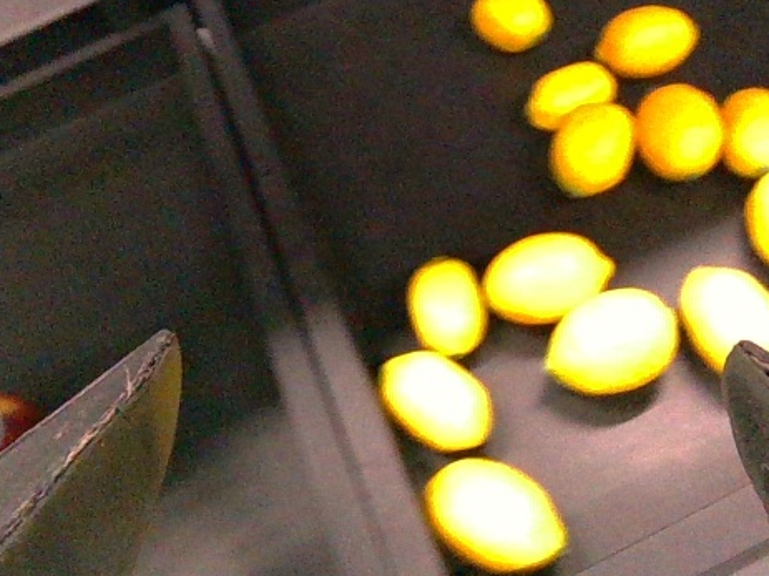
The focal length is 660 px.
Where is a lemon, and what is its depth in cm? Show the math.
Pixel: (612, 341)
Edge pixels: (552, 374), (674, 313)
Size in pixels = sqrt((674 - 552)**2 + (374 - 313)**2) = 136 px
Real size ~ 9.0 cm
Depth = focal length * real size / size in pixels = 660 * 9.0 / 136 = 43.7 cm
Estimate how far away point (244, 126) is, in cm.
62.3
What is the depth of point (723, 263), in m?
0.49
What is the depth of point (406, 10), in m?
0.79
